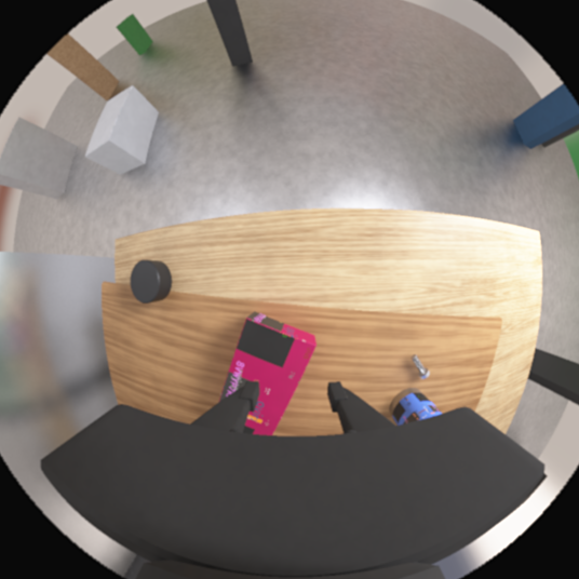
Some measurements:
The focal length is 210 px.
Point x=454, y=277 lies at roughly 225 millimeters from the camera.
The depth of point x=307, y=237 is 236 millimeters.
From the viewpoint of this photo, the cylinder at x=150, y=281 is 221 millimeters away.
Between point x=137, y=297 and point x=133, y=393, the greater distance from the camera belongs to point x=133, y=393.
Seen from the camera, the box at x=269, y=365 lies at a depth of 210 millimeters.
The photo places the bolt at x=419, y=367 at a depth of 226 millimeters.
The photo places point x=474, y=207 at a depth of 772 millimeters.
Point x=221, y=77 has a depth from the camera of 804 millimeters.
